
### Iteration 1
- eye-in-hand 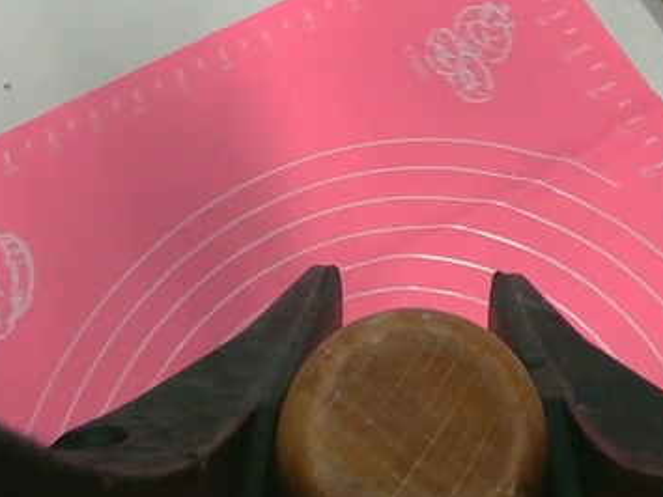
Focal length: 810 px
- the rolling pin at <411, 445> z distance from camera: 3.3 inches.
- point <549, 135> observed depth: 11.4 inches.

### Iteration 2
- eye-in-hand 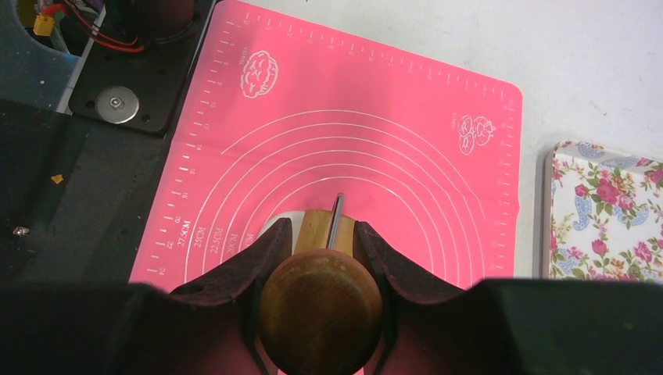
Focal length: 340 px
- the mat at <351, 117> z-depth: 11.7 inches.

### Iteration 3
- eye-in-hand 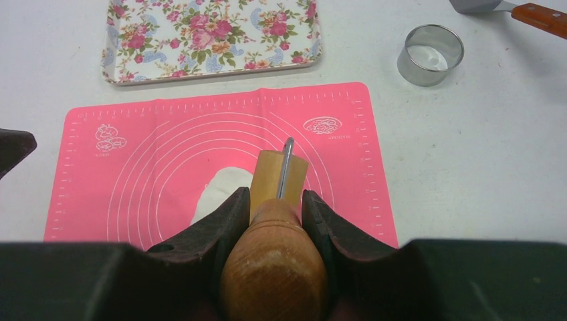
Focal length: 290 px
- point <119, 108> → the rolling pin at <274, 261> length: 15.3 inches.
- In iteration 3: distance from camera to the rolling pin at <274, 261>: 2.9 inches.

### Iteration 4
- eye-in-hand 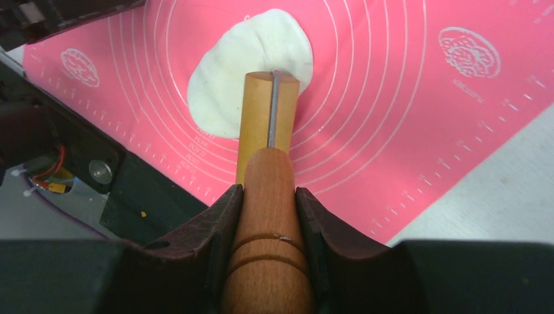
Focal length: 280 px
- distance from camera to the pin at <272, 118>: 7.6 inches.
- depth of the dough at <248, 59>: 9.0 inches.
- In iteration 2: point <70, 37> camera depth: 10.3 inches.
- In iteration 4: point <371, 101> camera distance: 8.6 inches.
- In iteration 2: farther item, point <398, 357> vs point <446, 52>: Point <446, 52>.
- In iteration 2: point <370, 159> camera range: 11.5 inches.
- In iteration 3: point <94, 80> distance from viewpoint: 15.7 inches.
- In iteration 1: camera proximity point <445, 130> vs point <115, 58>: Point <445, 130>.
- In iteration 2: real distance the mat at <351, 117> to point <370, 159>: 1.6 inches.
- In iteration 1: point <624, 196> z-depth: 10.8 inches.
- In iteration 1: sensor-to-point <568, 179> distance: 11.1 inches.
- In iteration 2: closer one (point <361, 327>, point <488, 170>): Point <361, 327>.
